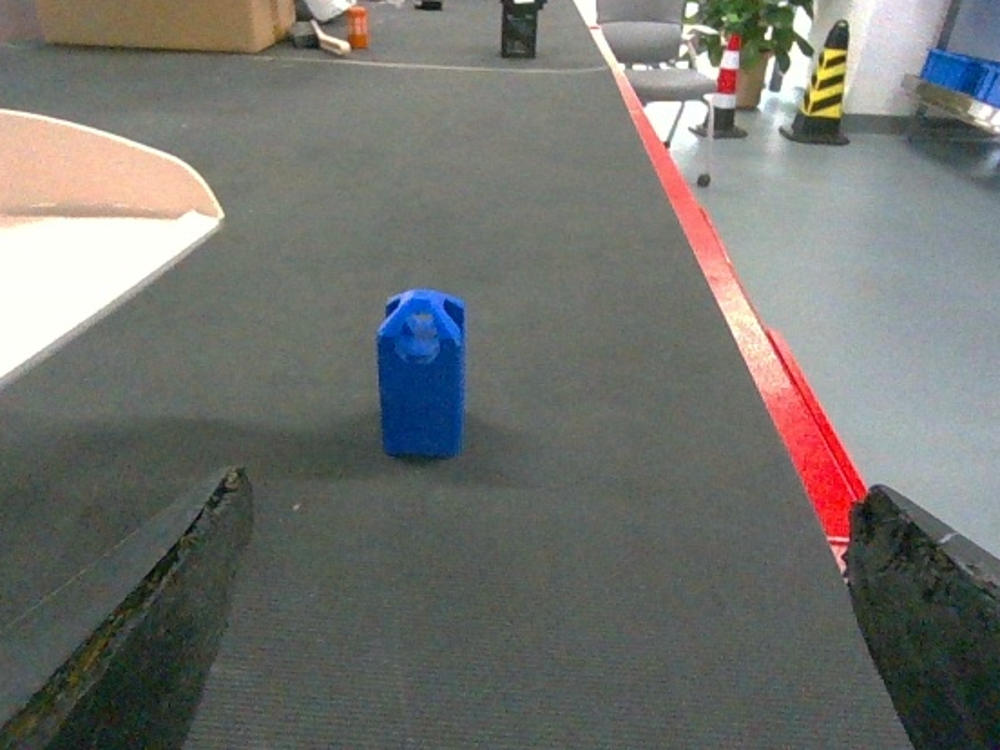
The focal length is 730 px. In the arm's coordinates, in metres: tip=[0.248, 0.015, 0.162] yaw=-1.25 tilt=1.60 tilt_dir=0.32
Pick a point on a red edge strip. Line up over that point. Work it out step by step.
Red edge strip: at (830, 479)
Where the gripper would land: below the image
Offset right in the image ≈ 0.190 m
Offset up in the image ≈ 0.256 m
Image right, in the arm's axes = (cos(yaw), sin(yaw)) = (cos(-1.25), sin(-1.25)) = (0.315, -0.949)
Image up, in the arm's axes = (-sin(yaw), cos(yaw)) = (0.949, 0.315)
Move = offset right × image right + offset up × image up = 0.190 × (0.315, -0.949) + 0.256 × (0.949, 0.315) = (0.303, -0.100) m
Target = tip + move = (0.248, 0.015) + (0.303, -0.100) = (0.551, -0.085) m
Distance to move = √(0.303² + (-0.100)²) = 0.319 m
Already lined up (within 0.02 m)? 0.319 ≥ 0.02, so no
